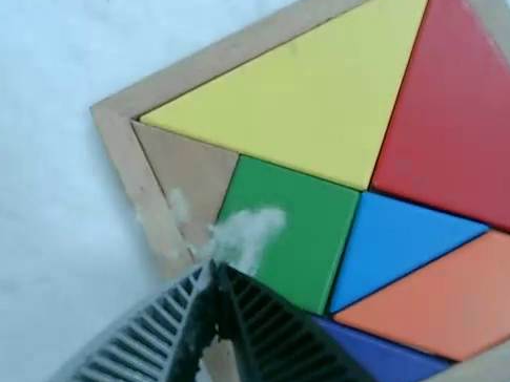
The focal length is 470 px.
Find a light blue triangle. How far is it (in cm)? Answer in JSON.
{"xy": [396, 246], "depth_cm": 12.7}
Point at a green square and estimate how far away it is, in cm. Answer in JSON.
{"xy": [291, 230], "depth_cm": 13.1}
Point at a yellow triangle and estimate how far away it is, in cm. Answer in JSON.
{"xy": [318, 99], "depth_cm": 13.6}
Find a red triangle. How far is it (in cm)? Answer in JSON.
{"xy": [475, 120], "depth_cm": 13.1}
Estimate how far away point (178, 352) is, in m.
0.095
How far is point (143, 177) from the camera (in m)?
0.139
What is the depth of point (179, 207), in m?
0.137
